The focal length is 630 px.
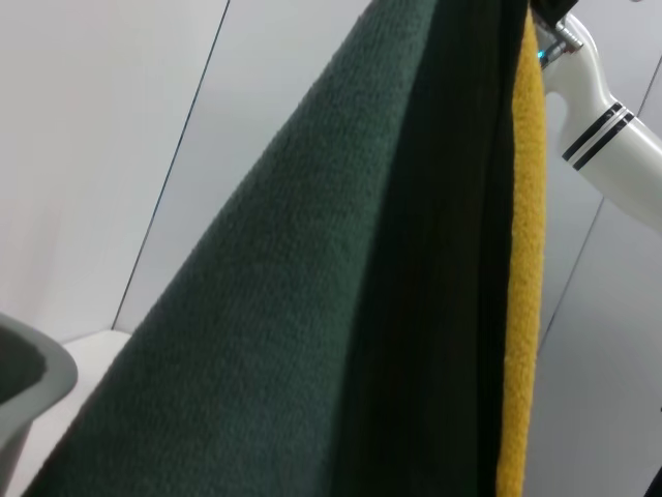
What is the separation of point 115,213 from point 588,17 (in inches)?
41.19

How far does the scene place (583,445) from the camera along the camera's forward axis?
1.373 m

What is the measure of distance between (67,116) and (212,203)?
0.276 meters

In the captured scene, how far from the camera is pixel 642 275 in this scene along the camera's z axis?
4.380 ft

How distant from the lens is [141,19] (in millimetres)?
658

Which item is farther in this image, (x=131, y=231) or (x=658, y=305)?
(x=658, y=305)

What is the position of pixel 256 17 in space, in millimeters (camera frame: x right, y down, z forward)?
(-89, -305, 825)

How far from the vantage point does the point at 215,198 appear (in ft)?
2.784

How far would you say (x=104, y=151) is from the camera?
0.683m

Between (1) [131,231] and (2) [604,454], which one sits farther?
(2) [604,454]

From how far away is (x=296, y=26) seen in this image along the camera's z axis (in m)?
0.823

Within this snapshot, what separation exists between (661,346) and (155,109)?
3.761 feet

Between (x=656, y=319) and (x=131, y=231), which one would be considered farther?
(x=656, y=319)

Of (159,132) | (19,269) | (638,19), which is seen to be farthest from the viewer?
(638,19)

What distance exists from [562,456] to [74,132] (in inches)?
47.68

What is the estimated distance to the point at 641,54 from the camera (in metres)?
1.297

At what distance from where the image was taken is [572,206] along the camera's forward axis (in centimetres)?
132.9

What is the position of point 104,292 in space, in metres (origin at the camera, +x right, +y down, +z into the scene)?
(-0.280, 0.052, 0.809)

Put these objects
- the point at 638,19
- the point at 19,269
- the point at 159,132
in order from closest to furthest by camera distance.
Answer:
1. the point at 19,269
2. the point at 159,132
3. the point at 638,19

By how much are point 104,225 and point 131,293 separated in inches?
5.94

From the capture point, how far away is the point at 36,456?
1.641ft

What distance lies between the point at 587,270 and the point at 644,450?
1.347 ft

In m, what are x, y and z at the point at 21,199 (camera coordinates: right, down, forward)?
(-0.272, -0.047, 0.571)
